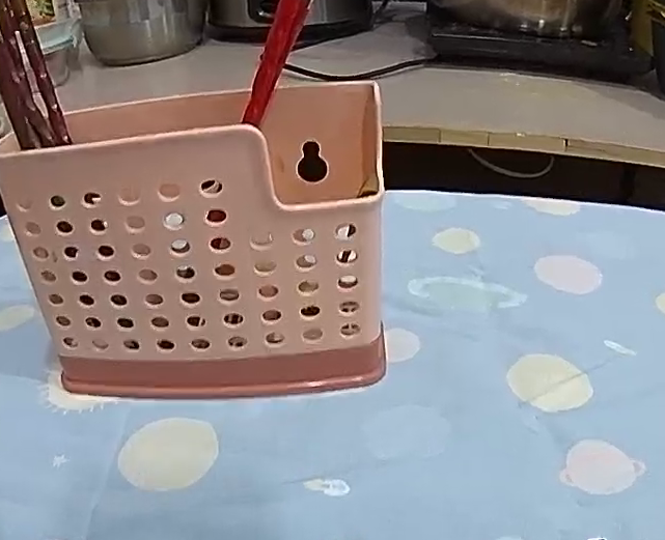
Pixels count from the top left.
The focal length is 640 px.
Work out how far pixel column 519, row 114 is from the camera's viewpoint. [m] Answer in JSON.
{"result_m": 0.601}
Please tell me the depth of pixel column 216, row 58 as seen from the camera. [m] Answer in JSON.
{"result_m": 0.816}
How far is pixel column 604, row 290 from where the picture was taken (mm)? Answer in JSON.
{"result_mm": 403}
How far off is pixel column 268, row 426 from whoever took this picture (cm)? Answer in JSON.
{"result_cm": 31.3}
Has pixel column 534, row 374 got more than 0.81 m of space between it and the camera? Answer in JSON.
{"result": false}
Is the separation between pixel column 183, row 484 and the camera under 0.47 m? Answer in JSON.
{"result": true}
